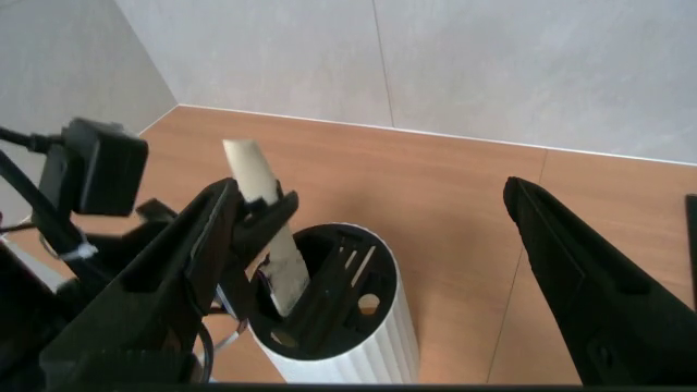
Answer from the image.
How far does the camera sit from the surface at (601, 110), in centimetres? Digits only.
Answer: 57.0
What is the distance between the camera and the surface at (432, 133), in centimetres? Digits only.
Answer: 77.6
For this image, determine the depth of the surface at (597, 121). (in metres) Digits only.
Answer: 0.584
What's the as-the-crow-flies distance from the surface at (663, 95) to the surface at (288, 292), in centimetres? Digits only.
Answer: 59.6
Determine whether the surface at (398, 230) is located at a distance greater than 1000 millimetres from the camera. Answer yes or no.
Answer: no
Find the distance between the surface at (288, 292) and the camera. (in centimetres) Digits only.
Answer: 33.6
